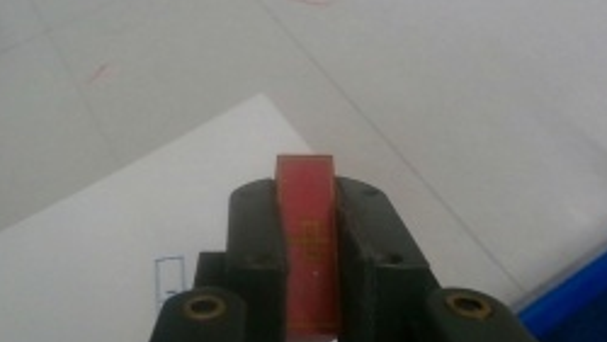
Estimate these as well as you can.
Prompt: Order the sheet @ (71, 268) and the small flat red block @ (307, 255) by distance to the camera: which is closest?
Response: It looks like the small flat red block is nearer.

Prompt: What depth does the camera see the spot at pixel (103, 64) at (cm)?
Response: It's roughly 22.9 cm from the lens.

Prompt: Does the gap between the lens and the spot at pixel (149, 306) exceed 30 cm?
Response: no

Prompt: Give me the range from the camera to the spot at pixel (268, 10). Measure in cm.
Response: It's about 24.4 cm away.

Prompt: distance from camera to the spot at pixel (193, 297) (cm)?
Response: Roughly 7.2 cm from the viewpoint.

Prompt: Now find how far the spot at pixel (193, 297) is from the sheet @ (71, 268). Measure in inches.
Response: Somewhere around 5.0 in.

